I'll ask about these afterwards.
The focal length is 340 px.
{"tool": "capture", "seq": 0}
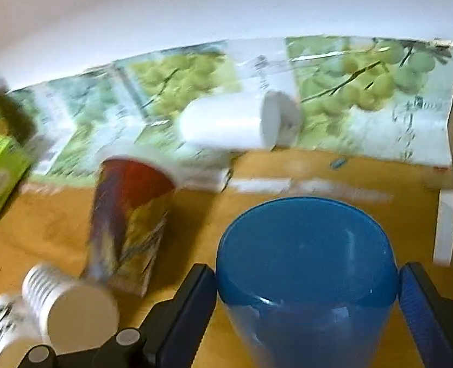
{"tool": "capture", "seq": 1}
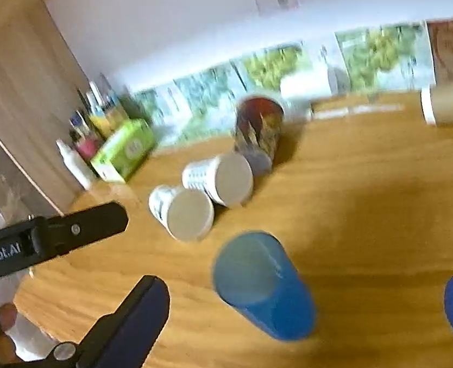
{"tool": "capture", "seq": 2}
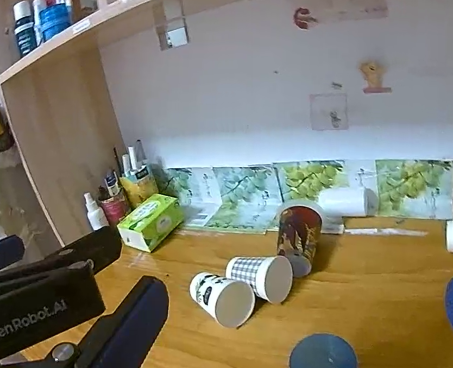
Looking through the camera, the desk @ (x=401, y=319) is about 37.6 centimetres away.
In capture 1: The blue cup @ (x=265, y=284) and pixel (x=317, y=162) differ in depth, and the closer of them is the blue cup @ (x=265, y=284).
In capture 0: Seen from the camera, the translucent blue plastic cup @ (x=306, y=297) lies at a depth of 8.9 centimetres.
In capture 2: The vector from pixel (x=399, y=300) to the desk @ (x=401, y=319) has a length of 3.7 centimetres.
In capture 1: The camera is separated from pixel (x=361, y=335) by 25.9 centimetres.
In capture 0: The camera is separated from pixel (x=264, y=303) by 9.2 centimetres.
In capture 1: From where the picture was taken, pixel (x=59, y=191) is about 73.8 centimetres away.
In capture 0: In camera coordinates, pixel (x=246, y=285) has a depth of 9.8 centimetres.
